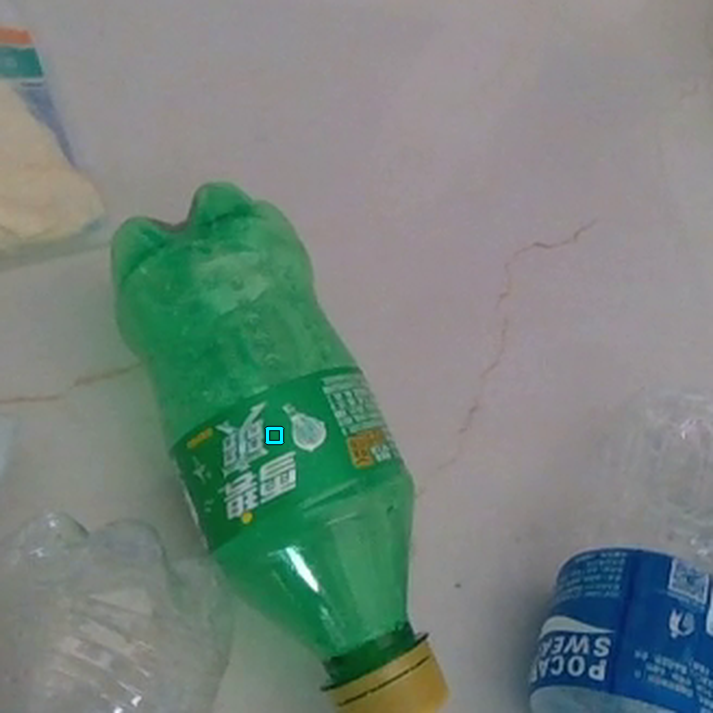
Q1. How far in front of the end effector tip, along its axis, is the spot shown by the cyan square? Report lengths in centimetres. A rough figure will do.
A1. 11cm

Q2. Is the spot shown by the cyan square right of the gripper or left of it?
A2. Left

